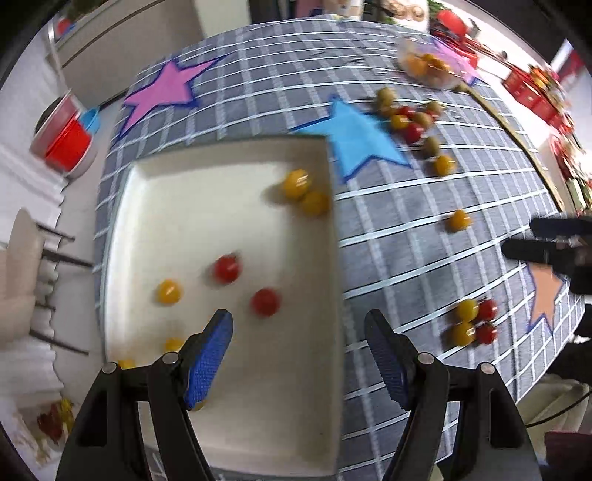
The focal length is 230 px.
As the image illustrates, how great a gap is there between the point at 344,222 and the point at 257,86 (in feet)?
0.743

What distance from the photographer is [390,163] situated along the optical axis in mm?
214

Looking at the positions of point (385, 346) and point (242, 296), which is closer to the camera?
point (385, 346)

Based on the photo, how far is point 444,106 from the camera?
242 mm

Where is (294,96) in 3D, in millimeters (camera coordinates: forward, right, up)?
(240, -4, 197)

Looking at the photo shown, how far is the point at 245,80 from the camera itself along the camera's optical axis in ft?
0.832

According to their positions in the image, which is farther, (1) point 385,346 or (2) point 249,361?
(2) point 249,361

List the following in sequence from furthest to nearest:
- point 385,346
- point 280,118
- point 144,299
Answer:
point 280,118 → point 144,299 → point 385,346

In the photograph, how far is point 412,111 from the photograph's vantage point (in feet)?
0.709

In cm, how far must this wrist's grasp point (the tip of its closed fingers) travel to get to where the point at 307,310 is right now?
5.0

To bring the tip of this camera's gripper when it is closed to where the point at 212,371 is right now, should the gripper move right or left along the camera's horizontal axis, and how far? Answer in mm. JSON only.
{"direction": "left", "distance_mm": 36}

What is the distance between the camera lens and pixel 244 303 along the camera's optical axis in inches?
7.09

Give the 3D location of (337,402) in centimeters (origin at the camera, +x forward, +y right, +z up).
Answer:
(13.7, 2.9, -10.8)

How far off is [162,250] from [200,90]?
0.247 metres

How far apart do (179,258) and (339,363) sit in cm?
16.2

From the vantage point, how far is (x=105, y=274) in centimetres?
15.8

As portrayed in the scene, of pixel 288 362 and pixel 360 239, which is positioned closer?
pixel 288 362

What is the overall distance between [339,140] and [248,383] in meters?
0.250

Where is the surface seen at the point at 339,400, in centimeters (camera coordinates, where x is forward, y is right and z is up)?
(13.5, 2.9, -10.5)

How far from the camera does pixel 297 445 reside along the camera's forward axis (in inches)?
5.87

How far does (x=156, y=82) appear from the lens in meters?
0.273

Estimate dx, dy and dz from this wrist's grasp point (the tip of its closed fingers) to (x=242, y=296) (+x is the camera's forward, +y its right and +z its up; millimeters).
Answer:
(51, -45, -2)

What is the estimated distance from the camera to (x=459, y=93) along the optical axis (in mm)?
255

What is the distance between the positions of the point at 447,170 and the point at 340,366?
0.722 ft

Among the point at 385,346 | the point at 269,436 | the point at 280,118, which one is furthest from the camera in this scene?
the point at 280,118

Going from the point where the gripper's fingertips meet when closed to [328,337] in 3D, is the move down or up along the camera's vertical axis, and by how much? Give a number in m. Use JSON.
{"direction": "down", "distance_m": 0.034}

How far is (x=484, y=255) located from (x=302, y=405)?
0.775ft
